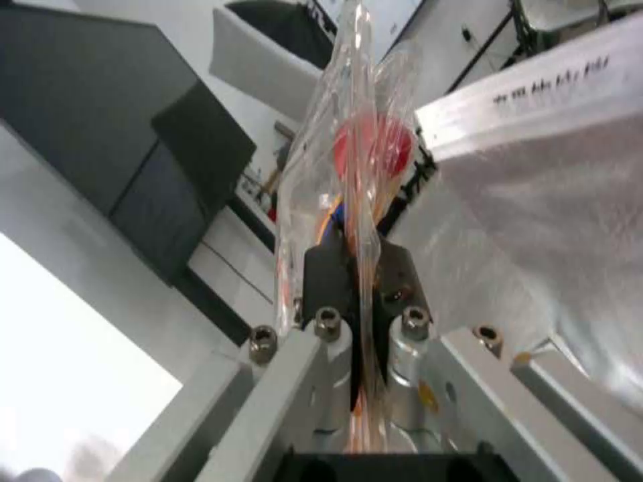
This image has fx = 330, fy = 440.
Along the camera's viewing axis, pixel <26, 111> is 58.9 cm out.
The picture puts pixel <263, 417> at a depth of 6.3 cm.
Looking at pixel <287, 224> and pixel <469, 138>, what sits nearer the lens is pixel <287, 224>.
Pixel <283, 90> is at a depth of 160.9 cm.
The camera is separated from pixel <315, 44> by 162.2 cm.
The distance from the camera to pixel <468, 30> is 272.0 cm.
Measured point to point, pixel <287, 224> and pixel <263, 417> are 9.3 cm apart.
